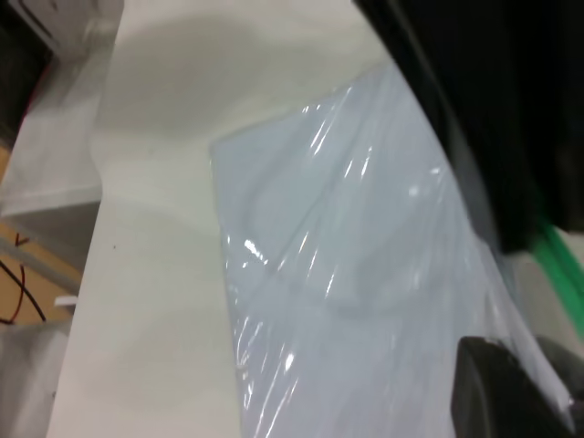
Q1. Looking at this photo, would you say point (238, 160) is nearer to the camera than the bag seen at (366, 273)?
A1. No

